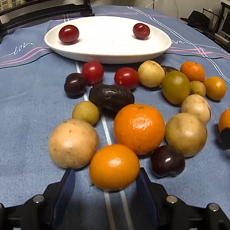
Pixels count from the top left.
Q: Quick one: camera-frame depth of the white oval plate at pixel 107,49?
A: Its depth is about 248 millimeters.
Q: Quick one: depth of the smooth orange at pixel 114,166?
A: Its depth is about 100 millimeters.
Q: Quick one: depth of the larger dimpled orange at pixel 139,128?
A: Its depth is about 112 millimeters.
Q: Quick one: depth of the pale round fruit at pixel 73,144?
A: Its depth is about 111 millimeters.
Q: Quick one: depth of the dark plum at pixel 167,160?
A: Its depth is about 112 millimeters.
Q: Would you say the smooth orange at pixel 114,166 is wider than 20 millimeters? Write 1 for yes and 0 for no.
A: 1
